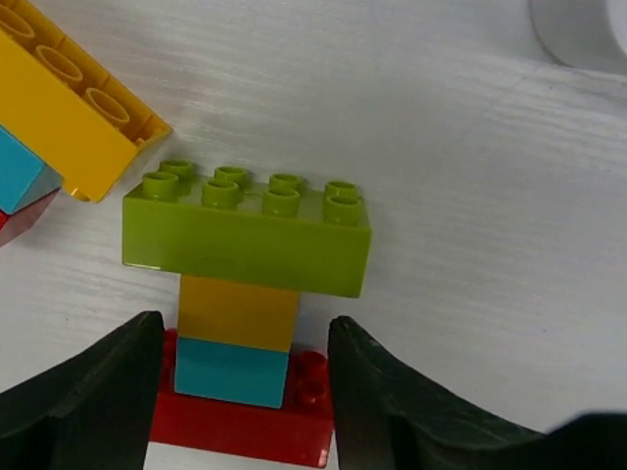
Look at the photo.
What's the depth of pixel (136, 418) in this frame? 11.6 cm.
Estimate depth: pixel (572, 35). 12.7 cm.
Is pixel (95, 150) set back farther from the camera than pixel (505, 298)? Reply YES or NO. NO.
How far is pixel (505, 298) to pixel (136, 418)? 11.6 cm.
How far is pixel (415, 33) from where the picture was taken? 14.8 cm.
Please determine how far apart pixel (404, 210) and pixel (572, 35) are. 6.0 cm.
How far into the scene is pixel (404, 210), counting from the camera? 16.4 cm.
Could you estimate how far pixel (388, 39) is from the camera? 14.8 cm.
